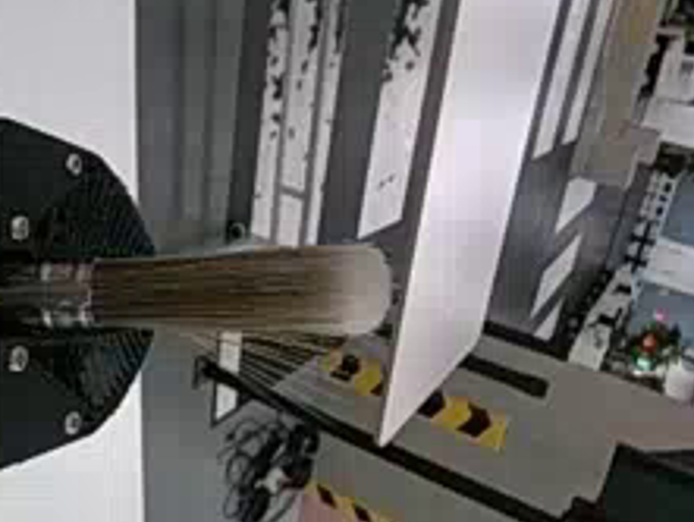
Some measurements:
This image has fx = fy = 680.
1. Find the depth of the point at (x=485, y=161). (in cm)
139.1 cm
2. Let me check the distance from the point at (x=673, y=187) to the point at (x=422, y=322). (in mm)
13134 mm
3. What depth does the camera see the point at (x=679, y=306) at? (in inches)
516.9 in
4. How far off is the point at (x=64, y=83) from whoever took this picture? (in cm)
47.0 cm
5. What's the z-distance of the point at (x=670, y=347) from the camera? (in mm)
10710 mm
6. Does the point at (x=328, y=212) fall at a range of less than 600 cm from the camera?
Yes
